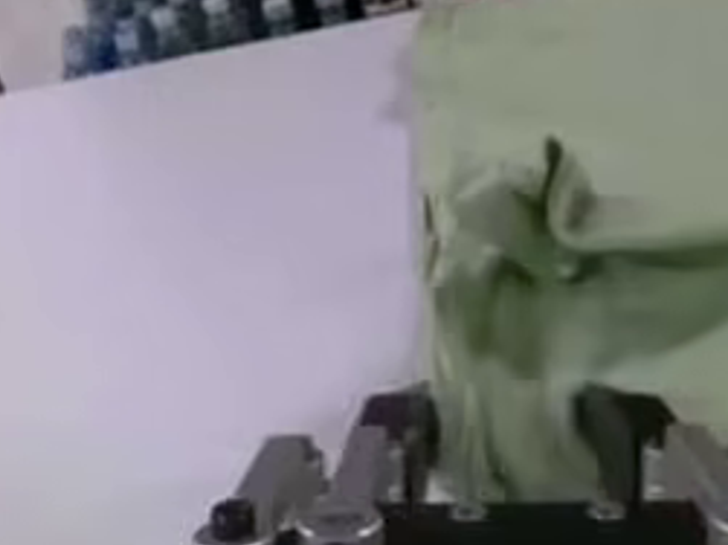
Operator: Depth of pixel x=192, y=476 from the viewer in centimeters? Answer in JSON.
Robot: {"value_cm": 25.0}
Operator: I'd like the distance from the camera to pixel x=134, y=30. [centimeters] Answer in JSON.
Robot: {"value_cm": 134.9}
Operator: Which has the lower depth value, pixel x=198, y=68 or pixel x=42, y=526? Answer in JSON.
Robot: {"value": "pixel x=42, y=526"}
